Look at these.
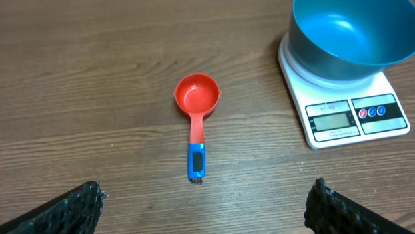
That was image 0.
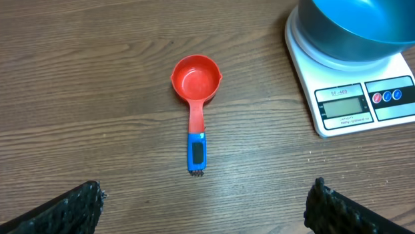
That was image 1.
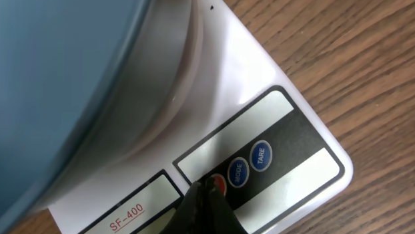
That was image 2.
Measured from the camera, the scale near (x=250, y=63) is 0.110 m away.
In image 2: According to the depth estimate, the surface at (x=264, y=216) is 0.111 m from the camera.
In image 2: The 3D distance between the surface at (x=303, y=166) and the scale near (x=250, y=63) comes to 0.058 m.
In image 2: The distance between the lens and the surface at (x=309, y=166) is 0.107 m.
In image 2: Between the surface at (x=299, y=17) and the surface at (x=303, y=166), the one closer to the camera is the surface at (x=303, y=166).
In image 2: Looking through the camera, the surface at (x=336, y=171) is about 0.106 m away.
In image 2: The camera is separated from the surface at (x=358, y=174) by 0.117 m.
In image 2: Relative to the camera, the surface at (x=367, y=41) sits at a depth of 0.121 m.
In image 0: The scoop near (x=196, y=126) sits 0.303 m from the camera.
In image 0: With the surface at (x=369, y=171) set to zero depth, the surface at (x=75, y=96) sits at 0.053 m.
